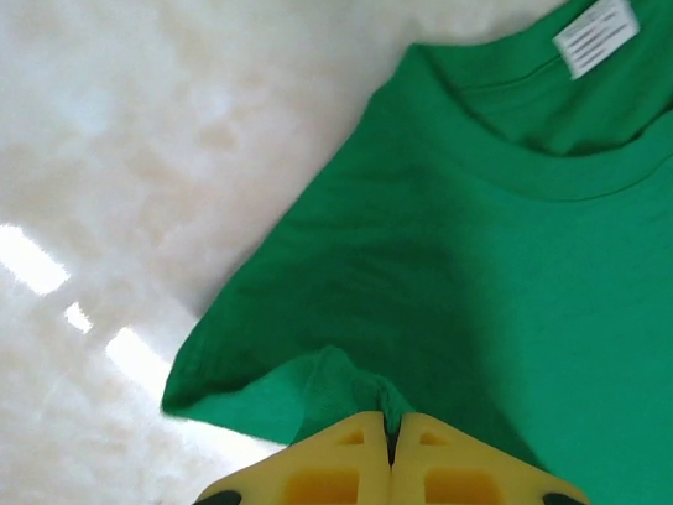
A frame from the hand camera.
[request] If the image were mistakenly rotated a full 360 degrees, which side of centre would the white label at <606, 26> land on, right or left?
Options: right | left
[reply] right
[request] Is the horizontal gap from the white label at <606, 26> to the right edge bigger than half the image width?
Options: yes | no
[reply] no
